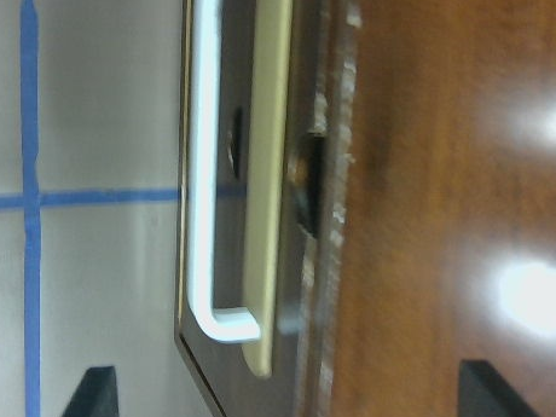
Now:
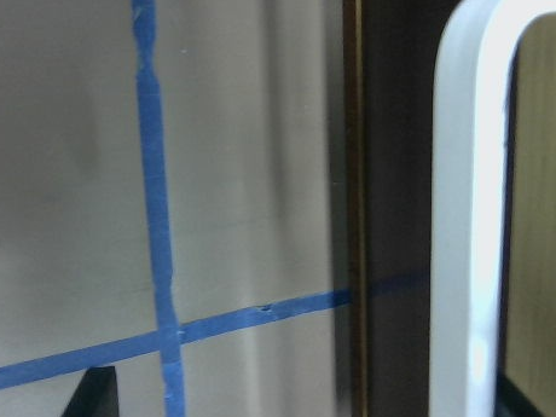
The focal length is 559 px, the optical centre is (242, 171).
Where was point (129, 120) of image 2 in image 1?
[13, 37]
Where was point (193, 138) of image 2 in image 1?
[61, 57]
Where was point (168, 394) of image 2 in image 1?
[29, 242]
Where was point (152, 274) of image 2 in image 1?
[23, 151]
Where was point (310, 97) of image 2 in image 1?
[154, 40]
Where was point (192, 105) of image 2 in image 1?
[62, 33]
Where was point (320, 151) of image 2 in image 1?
[161, 82]
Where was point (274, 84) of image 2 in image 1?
[127, 26]
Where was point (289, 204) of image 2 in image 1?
[133, 117]
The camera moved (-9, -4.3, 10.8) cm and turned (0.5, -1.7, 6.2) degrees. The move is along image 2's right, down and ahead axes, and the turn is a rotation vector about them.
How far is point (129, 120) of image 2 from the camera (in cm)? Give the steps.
Same point in image 1: (13, 37)
Lens distortion: small
Corrected for the turn = (13, 37) rotated by (-0.5, 1.7, -6.2) degrees = (20, 68)
Parallax in x = 20 − 129 = -109 px
Pixels from centre = 20 − 242 = -222 px
Depth = (focal length × move right − pixels from centre × move ahead) ÷ parallax = (559 × (-9) − (-222) × 10.8) ÷ (-109) = (-5031 − (-2397.6)) ÷ (-109) = -2633.4 ÷ (-109) = 24.2 cm
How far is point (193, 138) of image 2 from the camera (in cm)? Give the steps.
Same point in image 1: (61, 57)
Lens distortion: small
Corrected for the turn = (61, 57) rotated by (-0.5, 1.7, -6.2) degrees = (69, 82)
Parallax in x = 69 − 193 = -124 px
Pixels from centre = 69 − 242 = -173 px
Depth = (focal length × move right − pixels from centre × move ahead) ÷ parallax = (559 × (-9) − (-173) × 10.8) ÷ (-124) = (-5031 − (-1868.4)) ÷ (-124) = -3162.6 ÷ (-124) = 25.5 cm
